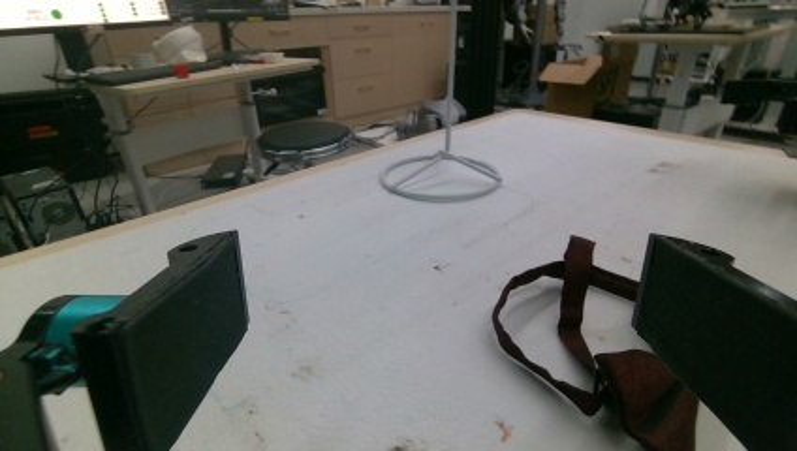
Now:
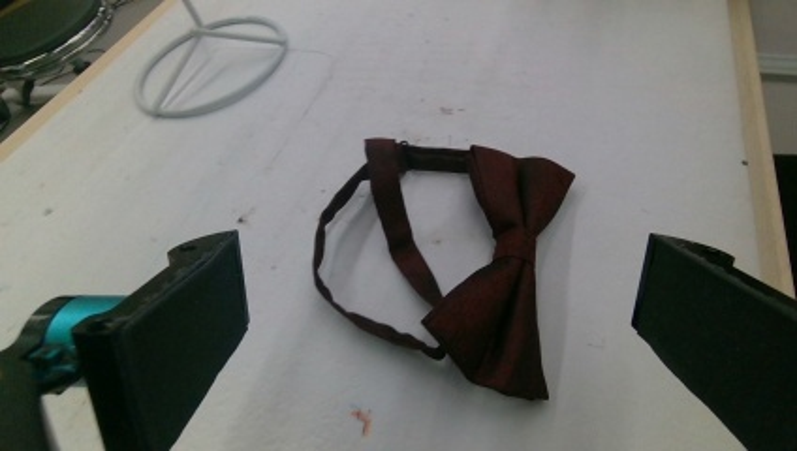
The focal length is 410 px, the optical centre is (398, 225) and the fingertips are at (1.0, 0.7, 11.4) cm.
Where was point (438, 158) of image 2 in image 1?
[616, 283]
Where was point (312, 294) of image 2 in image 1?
[483, 331]
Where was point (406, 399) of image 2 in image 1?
[548, 432]
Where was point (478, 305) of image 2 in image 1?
[647, 368]
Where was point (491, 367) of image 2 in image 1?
[648, 425]
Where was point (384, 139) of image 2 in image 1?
[586, 239]
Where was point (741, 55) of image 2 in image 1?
out of view
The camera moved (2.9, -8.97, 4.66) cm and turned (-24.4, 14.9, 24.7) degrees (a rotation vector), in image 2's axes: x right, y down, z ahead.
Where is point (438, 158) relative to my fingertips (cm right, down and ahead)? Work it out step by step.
Match in image 1: (616, 283)
Lens distortion: small
Corrected for the turn = (616, 283) rotated by (24.4, -14.9, -24.7) degrees = (472, 38)
Shift in y = 38 − 158 = -120 px
Pixels from centre = 38 − 225 = -187 px
Depth = (focal length × move down − pixels from centre × move ahead) / shift = (410 × (-8.97) − (-187) × 4.66) / (-120) = (-3677.7 − (-871.42)) / (-120) = -2806.28 / (-120) = 23.4 cm
Right of the camera = (x − centre x) × depth / focal length = (438 − 398) × 23.4 / 410 = 2.3 cm
Down from the camera = (y − centre y) × depth / focal length = (158 − 225) × 23.4 / 410 = -3.8 cm
From the fingertips = (right, down, depth) − fingertips = (2.3, -3.8, 23.4) − (1.0, 0.7, 11.4) = (1.3, -4.5, 12.0) cm
If I closed now, would that point be between the fingertips? no
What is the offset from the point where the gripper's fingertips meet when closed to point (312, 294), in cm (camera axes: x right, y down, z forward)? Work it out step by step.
Match in image 1: (483, 331)
Lens distortion: small
Corrected for the turn = (483, 331) rotated by (24.4, -14.9, -24.7) degrees = (375, 136)
Shift in y = 136 − 294 = -158 px
Pixels from centre = 136 − 225 = -89 px
Depth = (focal length × move down − pixels from centre × move ahead) / shift = (410 × (-8.97) − (-89) × 4.66) / (-158) = (-3677.7 − (-414.74)) / (-158) = -3262.96 / (-158) = 20.7 cm
Right of the camera = (x − centre x) × depth / focal length = (312 − 398) × 20.7 / 410 = -4.3 cm
Down from the camera = (y − centre y) × depth / focal length = (294 − 225) × 20.7 / 410 = 3.5 cm
From the fingertips = (right, down, depth) − fingertips = (-4.3, 3.5, 20.7) − (1.0, 0.7, 11.4) = (-5.3, 2.8, 9.3) cm
If I closed now, would that point be between the fingertips? no
